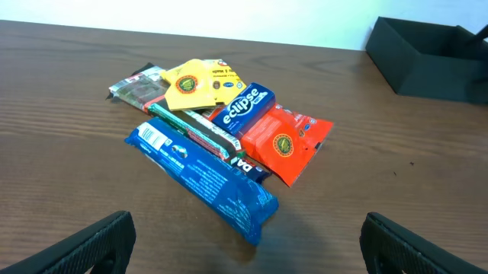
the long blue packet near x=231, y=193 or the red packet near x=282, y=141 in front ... long blue packet
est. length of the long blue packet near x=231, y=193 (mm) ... 165
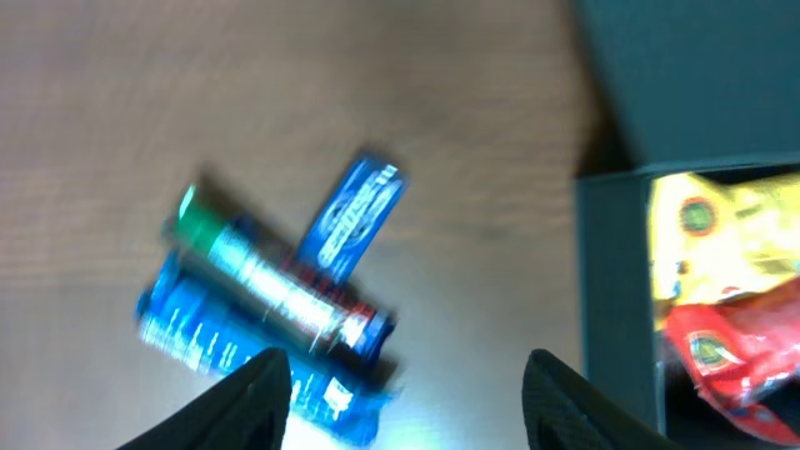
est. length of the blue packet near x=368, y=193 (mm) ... 86
